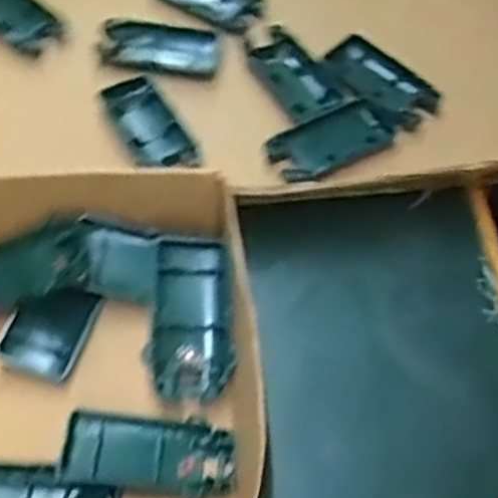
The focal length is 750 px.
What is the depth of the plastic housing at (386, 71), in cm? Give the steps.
Opposite edges: (334, 47), (433, 113)
Real size ≈ 9.1 cm
Size in pixels = sqrt((433 - 334)^2 + (113 - 47)^2) = 119 px
Distance from the camera = focal length * real size / size in pixels = 750 * 9.1 / 119 = 57.4 cm
